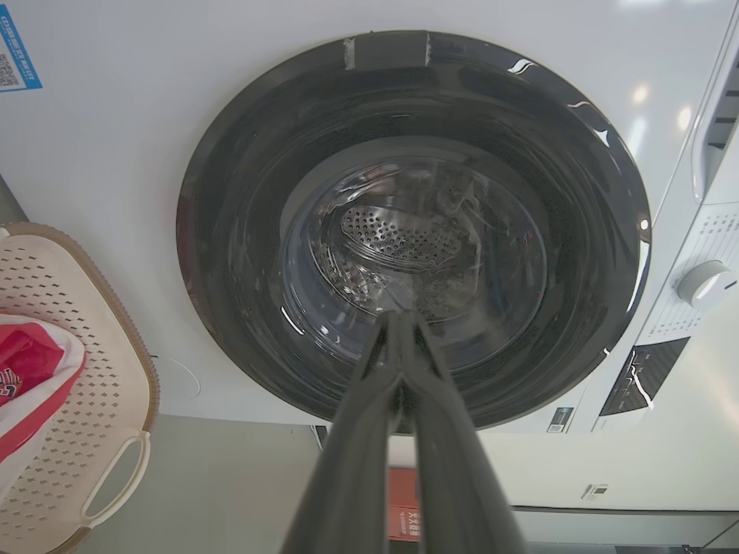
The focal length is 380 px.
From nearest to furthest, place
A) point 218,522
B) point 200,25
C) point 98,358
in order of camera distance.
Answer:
point 200,25 < point 98,358 < point 218,522

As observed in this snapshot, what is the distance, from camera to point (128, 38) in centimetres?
32.2

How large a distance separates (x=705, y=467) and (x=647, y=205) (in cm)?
81.5

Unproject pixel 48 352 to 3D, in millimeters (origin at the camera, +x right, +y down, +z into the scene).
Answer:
(-364, 85, 446)

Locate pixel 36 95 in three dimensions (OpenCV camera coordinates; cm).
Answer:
(-32.0, -17.5, 36.5)

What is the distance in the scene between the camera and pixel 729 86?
272 mm

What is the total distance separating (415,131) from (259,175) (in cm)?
15.3

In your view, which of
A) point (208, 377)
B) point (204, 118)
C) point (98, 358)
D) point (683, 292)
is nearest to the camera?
point (204, 118)

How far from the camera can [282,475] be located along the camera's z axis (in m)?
1.212

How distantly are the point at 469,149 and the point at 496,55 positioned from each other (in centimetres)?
8.0

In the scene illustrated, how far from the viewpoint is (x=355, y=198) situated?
1.339 feet

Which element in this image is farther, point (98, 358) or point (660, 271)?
point (98, 358)

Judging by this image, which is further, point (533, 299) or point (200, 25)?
point (533, 299)

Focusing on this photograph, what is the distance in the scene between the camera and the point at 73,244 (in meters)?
0.393

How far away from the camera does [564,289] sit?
388 mm

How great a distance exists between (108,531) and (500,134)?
2.579 ft

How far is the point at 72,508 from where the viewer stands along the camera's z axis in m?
0.414

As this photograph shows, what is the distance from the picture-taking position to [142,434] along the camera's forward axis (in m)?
0.485

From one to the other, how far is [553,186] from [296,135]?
9.25 inches

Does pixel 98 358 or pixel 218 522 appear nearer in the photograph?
pixel 98 358

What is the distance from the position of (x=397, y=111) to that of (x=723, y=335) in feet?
1.826

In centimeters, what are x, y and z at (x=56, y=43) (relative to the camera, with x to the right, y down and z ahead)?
(-27.8, -20.7, 33.3)

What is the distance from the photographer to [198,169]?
360 mm
